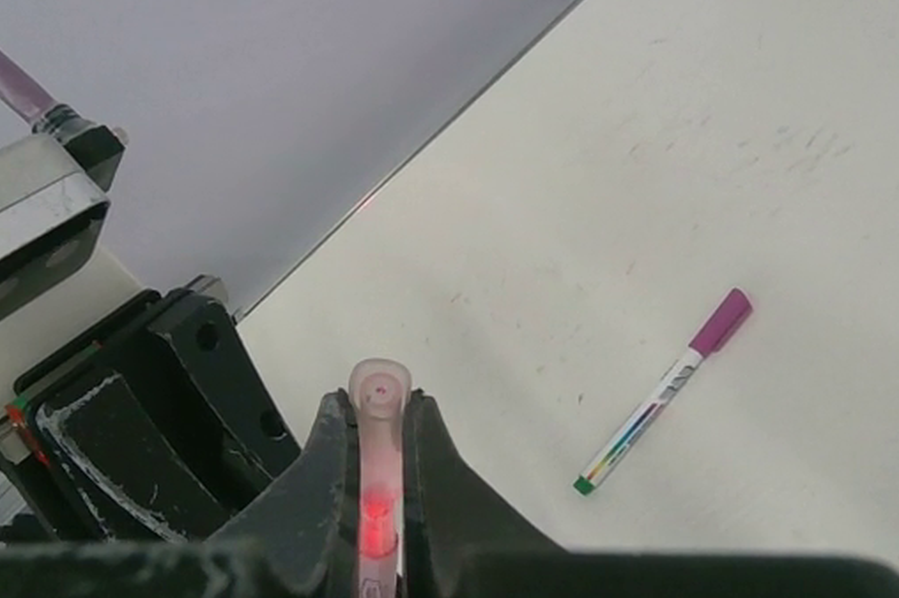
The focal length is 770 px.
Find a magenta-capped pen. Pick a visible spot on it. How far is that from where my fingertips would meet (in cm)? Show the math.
Where the fingertips would meet: at (387, 407), depth: about 14.9 cm
Magenta-capped pen: at (733, 310), depth: about 41.2 cm
Forward = object depth - fingertip depth = 41.2 - 14.9 = 26.3 cm
Right of the fingertips: about 18.5 cm
Down from the fingertips: about -2.1 cm
Total distance = sqrt(forward^2 + right^2 + down^2) = sqrt(26.3^2 + 18.5^2 + (-2.1)^2) = 32.2 cm
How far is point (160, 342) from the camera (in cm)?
21.2
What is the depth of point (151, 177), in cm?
66.0
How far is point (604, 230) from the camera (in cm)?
49.9
